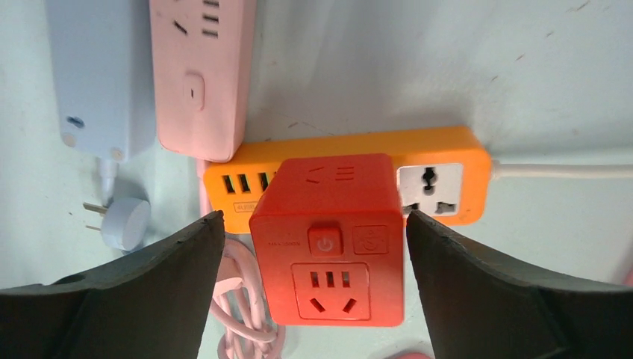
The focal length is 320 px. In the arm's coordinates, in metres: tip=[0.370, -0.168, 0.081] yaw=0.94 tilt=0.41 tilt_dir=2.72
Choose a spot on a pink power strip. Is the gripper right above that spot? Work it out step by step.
Pink power strip: at (203, 29)
Spot straight below the gripper: (315, 221)
Error right in the image ≈ -0.054 m
Error up in the image ≈ 0.079 m
Image right, in the arm's axes = (cos(yaw), sin(yaw)) = (cos(0.94), sin(0.94)) = (0.590, 0.808)
Image up, in the arm's axes = (-sin(yaw), cos(yaw)) = (-0.808, 0.590)
Move = error right × image right + error up × image up = -0.054 × (0.590, 0.808) + 0.079 × (-0.808, 0.590) = (-0.096, 0.003) m
Target = tip + move = (0.370, -0.168) + (-0.096, 0.003) = (0.274, -0.165) m
Length of the move = √((-0.096)² + 0.003²) = 0.096 m
Lined up (within 0.02 m)? 0.096 ≥ 0.02, so no
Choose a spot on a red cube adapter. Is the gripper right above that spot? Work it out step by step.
Red cube adapter: at (326, 220)
Spot straight below the gripper: (315, 221)
Error right in the image ≈ 0.007 m
Error up in the image ≈ 0.018 m
Image right, in the arm's axes = (cos(yaw), sin(yaw)) = (cos(0.94), sin(0.94)) = (0.590, 0.808)
Image up, in the arm's axes = (-sin(yaw), cos(yaw)) = (-0.808, 0.590)
Move = error right × image right + error up × image up = 0.007 × (0.590, 0.808) + 0.018 × (-0.808, 0.590) = (-0.010, 0.016) m
Target = tip + move = (0.370, -0.168) + (-0.010, 0.016) = (0.360, -0.152) m
Length of the move = √((-0.010)² + 0.016²) = 0.019 m
Lined up (within 0.02 m)? 0.019 < 0.02, so yes
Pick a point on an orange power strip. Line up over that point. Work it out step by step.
Orange power strip: at (238, 179)
Spot straight below the gripper: (315, 221)
Error right in the image ≈ -0.048 m
Error up in the image ≈ 0.001 m
Image right, in the arm's axes = (cos(yaw), sin(yaw)) = (cos(0.94), sin(0.94)) = (0.590, 0.808)
Image up, in the arm's axes = (-sin(yaw), cos(yaw)) = (-0.808, 0.590)
Move = error right × image right + error up × image up = -0.048 × (0.590, 0.808) + 0.001 × (-0.808, 0.590) = (-0.029, -0.038) m
Target = tip + move = (0.370, -0.168) + (-0.029, -0.038) = (0.341, -0.206) m
Length of the move = √((-0.029)² + (-0.038)²) = 0.048 m
Lined up to begin with (within 0.02 m)? 0.048 ≥ 0.02, so no
